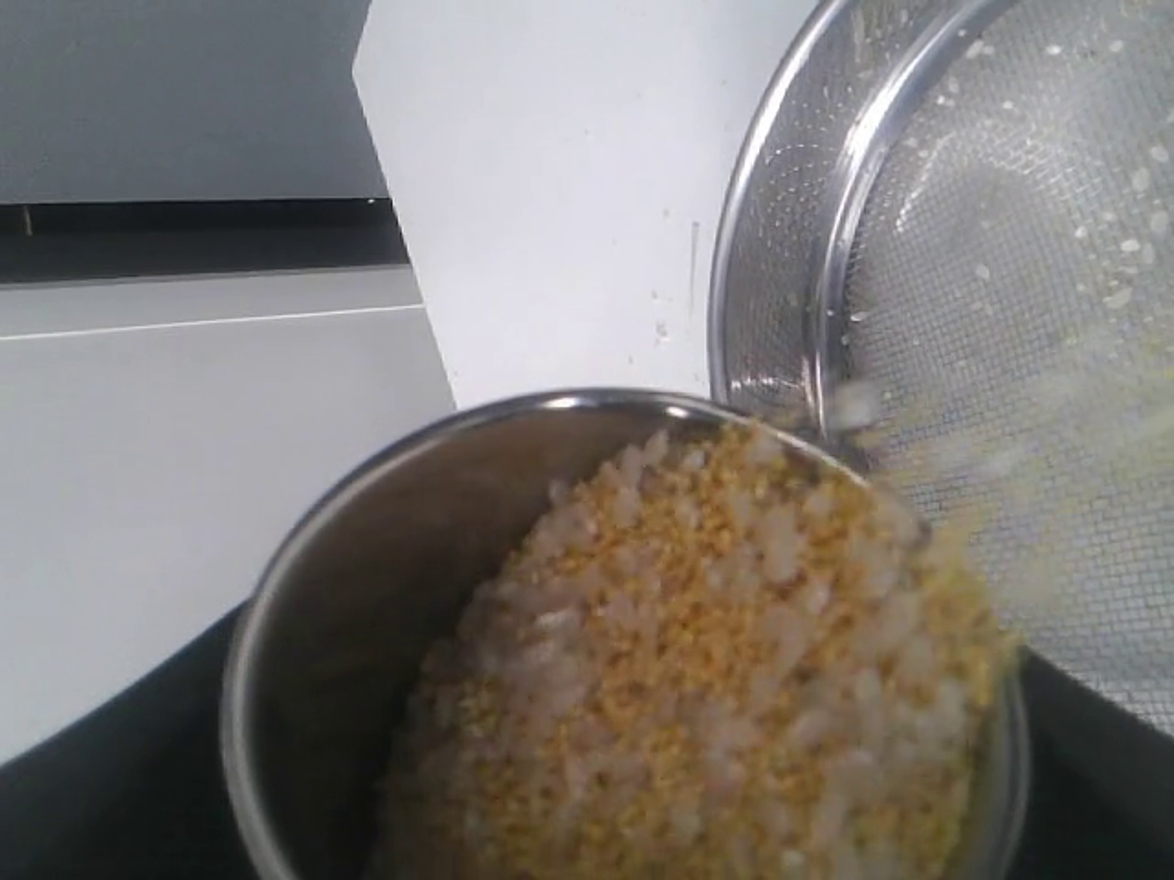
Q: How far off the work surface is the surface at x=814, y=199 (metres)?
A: 0.024 metres
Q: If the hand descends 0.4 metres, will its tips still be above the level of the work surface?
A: no
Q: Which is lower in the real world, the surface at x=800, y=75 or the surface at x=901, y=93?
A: the surface at x=901, y=93
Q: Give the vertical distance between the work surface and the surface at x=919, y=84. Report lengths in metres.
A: 0.015 metres
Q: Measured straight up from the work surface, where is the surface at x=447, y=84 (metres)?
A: 0.000 metres
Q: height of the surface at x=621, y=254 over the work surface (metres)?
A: 0.000 metres
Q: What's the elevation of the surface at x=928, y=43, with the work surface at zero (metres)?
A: 0.019 metres
